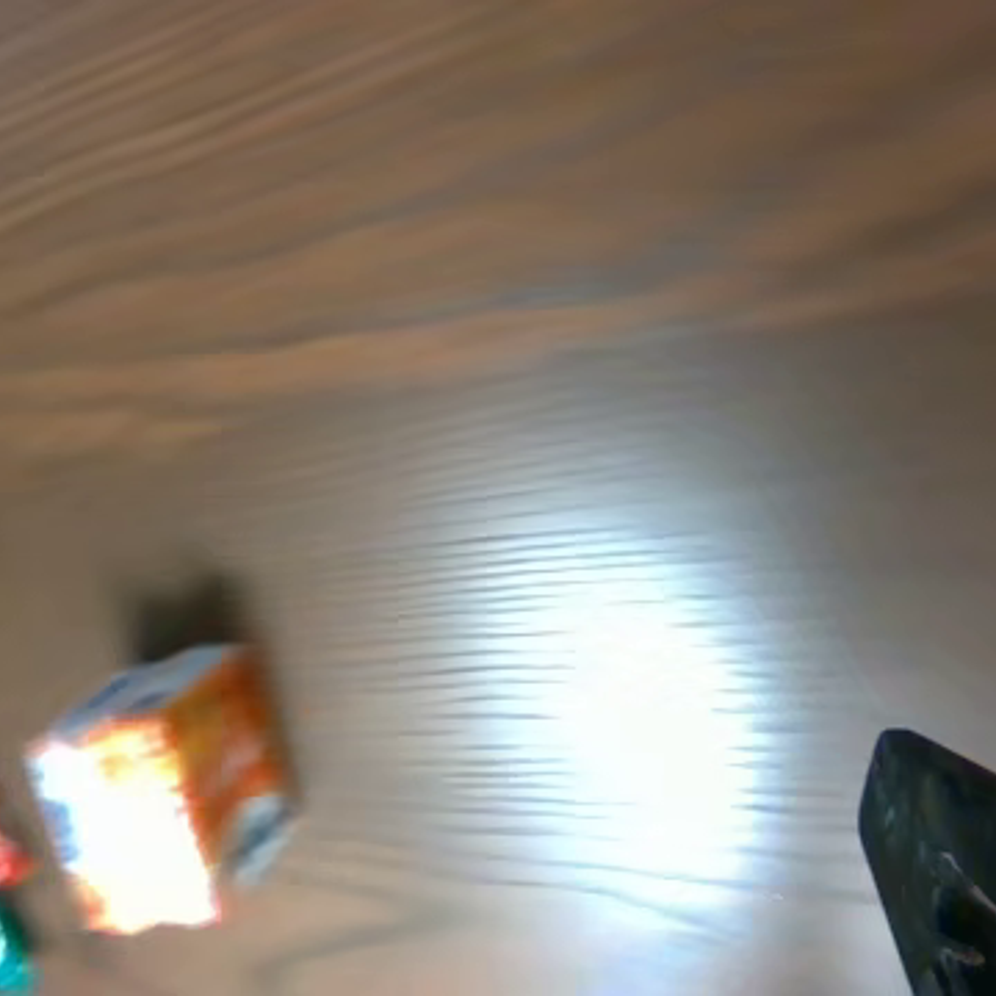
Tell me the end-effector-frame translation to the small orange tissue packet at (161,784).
It's 6.9 centimeters to the left, 11.8 centimeters down and 13.4 centimeters forward.
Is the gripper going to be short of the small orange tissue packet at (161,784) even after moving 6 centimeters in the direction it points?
yes
